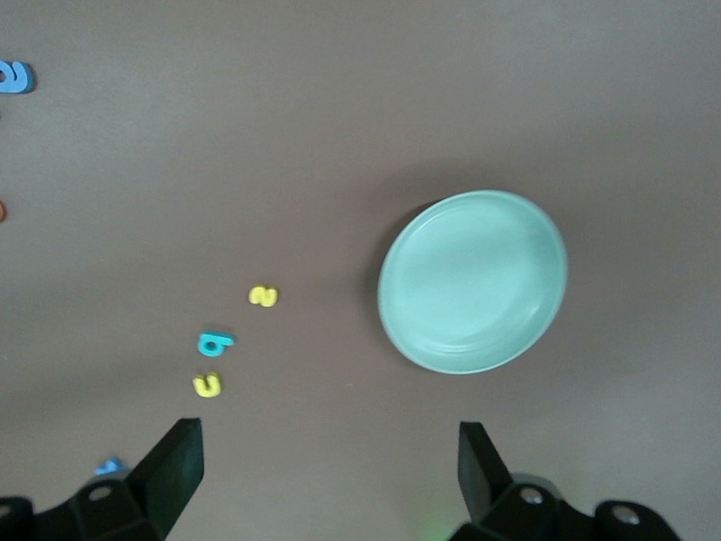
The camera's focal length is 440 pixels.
My fingers vs the green plate at (471, 283): how far apart, left to right? Measure in cm.
Answer:
right 12.9 cm
Forward distance along the tool axis, fingertips to the green plate at (471, 283)? Measure in cm.
Answer:
~30.3 cm
Should the gripper go up or down in the onboard camera view so it's aimed squarely at the green plate at (471, 283)?
Answer:
up
